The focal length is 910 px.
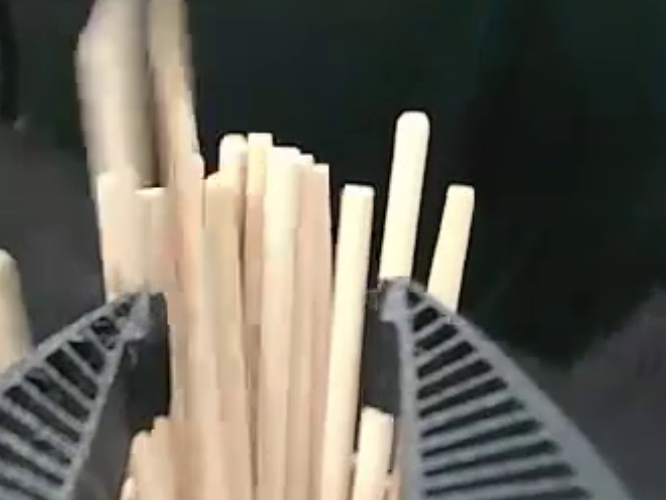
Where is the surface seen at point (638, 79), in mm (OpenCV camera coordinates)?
(200, -113, 619)

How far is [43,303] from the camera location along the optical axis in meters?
0.437

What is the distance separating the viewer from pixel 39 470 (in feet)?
0.305

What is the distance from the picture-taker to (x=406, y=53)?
0.533 metres

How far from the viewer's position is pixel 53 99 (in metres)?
0.765

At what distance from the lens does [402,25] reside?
51.6cm

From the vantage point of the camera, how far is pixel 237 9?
537 millimetres

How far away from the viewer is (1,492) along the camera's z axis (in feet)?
0.293

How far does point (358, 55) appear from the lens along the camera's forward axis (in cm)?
54.0

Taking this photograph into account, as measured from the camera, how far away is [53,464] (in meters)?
0.094

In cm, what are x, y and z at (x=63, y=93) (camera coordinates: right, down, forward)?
(-22.7, -13.1, 74.9)
